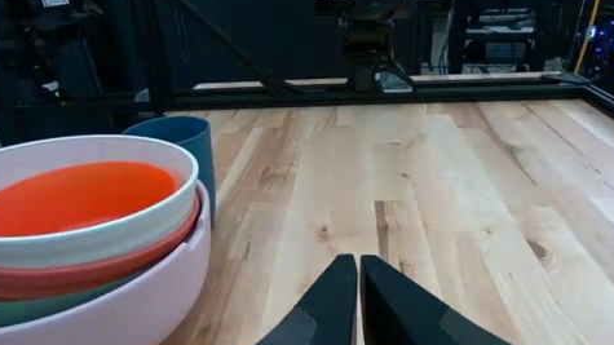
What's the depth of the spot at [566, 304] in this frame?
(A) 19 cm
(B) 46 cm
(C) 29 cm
C
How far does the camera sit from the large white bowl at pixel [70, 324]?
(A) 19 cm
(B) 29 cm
A
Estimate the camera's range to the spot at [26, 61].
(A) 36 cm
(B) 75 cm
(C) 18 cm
B
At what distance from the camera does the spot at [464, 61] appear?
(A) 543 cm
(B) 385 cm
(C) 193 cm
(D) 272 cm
D
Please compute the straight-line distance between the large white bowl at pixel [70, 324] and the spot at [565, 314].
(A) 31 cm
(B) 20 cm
A
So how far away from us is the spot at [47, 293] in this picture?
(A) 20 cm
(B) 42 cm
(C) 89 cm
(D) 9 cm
A
